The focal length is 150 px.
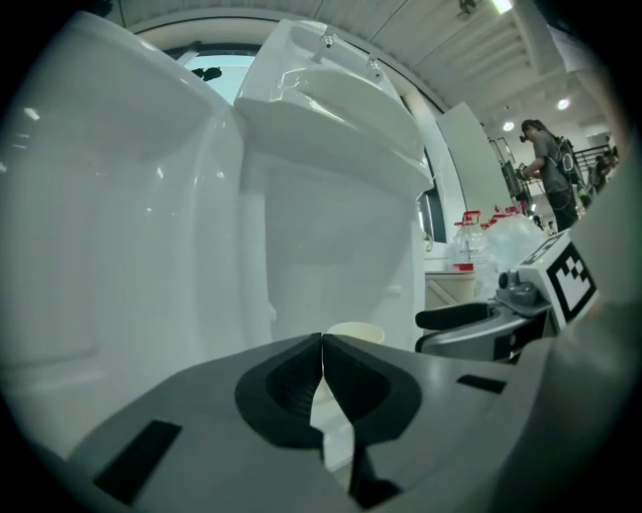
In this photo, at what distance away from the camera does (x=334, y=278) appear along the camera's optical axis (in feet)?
1.097

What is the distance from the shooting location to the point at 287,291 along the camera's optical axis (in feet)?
0.953

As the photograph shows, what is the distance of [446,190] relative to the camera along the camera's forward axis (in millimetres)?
1198

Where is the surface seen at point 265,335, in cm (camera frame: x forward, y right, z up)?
(11.4, -4.5, -6.4)

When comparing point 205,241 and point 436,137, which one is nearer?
point 205,241

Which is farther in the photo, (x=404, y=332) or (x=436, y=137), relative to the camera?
(x=436, y=137)

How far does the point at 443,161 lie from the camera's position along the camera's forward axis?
3.812 feet

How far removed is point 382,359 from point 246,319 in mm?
92

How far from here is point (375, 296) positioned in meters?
0.296

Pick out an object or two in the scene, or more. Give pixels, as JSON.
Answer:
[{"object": "person", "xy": [547, 170]}]

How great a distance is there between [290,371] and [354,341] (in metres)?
0.045

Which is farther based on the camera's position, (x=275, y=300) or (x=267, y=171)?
(x=275, y=300)

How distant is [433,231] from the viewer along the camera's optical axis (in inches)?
53.76

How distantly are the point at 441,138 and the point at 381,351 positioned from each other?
2138 millimetres

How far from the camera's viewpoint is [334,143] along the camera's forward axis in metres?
0.126

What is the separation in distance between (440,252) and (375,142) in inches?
34.60

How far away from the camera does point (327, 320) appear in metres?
0.326

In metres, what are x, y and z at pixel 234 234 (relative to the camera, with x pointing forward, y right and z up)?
(0.093, -0.057, 0.015)
